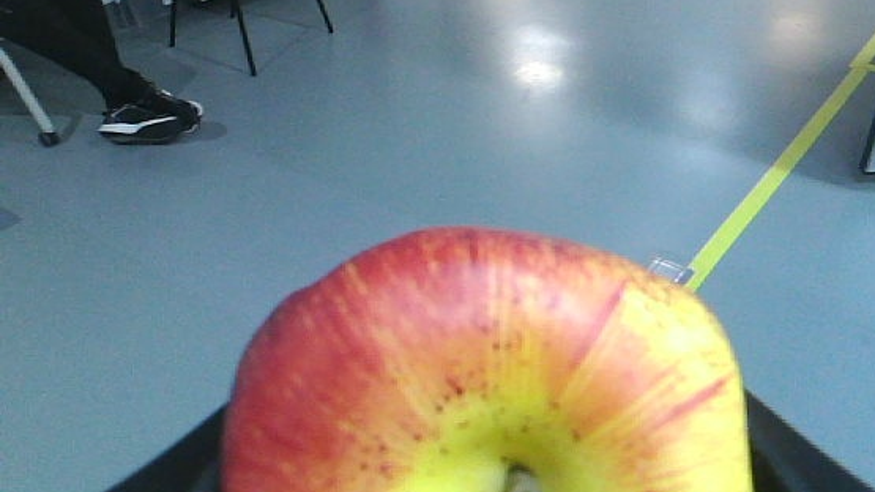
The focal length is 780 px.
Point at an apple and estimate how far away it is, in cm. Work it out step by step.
Location: (484, 428)
Endpoints: (224, 434), (746, 434)
Span in pixels = 746 − 224 = 522 px
Actual span ≈ 6.1 cm
Distance = focal length × actual span / span in pixels = 780 × 6.1 / 522 = 9.1 cm
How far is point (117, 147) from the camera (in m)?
2.511
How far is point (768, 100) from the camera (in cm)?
265.4
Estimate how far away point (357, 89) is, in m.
2.810
